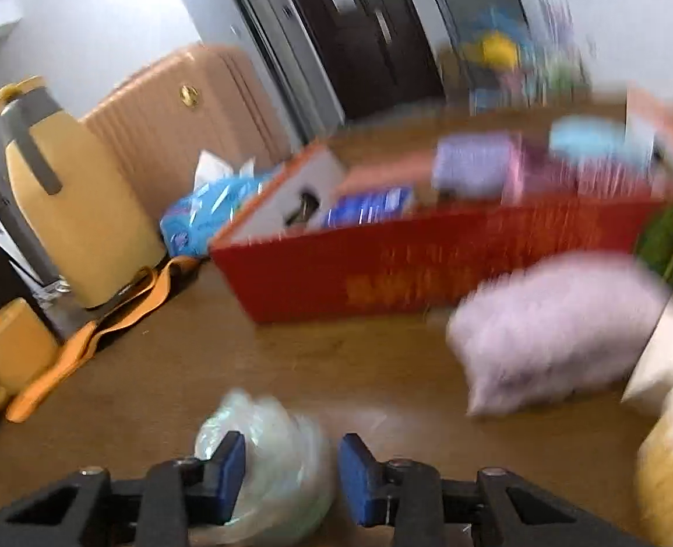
Please verify whether the lens is less than 0.6m from point x=444, y=303. True or false?
Answer:
true
What's the depth to point x=341, y=32 (metres)?
Answer:
Point x=341, y=32 sits about 4.149m away.
In this photo, does point x=256, y=314 lie less than 0.1m from the point the shot was taken from? True or false?
Answer:
false
Point x=545, y=62 vs point x=545, y=427, which is nearer the lens?
Answer:
Point x=545, y=427, I think.
From point x=341, y=32, how far is point x=444, y=303 (metres)?
Answer:
~4.698m
Which of these is closer to the viewer: point x=268, y=128 or point x=395, y=18?
Answer:
Point x=268, y=128 is the nearer one.
Please give distance of point x=395, y=18 from point x=545, y=427. Report lengths in metres.
Answer:
That's roughly 4.718m.
Straight-line distance, point x=268, y=128 to point x=256, y=314 (metres)?
Answer:
About 0.361m apart.
